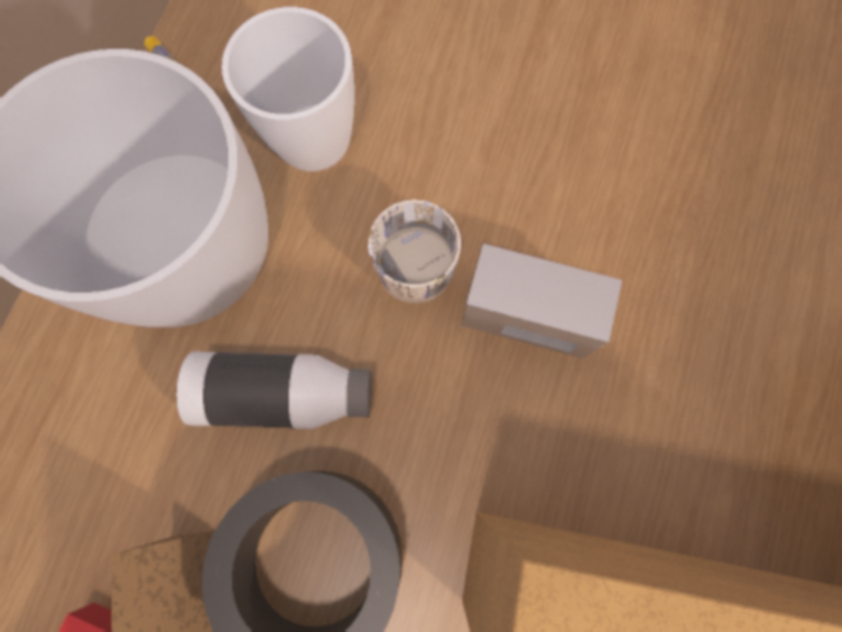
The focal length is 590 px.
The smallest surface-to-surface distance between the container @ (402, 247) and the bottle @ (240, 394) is 5.3 cm.
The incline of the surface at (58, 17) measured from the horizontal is 90°.
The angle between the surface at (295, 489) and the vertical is 90°.
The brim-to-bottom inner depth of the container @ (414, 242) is 4.4 cm.
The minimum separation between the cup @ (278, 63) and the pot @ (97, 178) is 1.0 cm.
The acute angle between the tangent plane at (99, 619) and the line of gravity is 2°.
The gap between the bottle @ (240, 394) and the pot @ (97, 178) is 2.1 cm.
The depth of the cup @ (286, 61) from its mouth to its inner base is 8.3 cm.
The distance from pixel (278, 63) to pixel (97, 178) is 14.9 cm.
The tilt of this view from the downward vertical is 14°.
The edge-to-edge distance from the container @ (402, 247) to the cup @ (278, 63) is 6.2 cm.
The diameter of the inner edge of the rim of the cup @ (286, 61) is 7.1 cm.
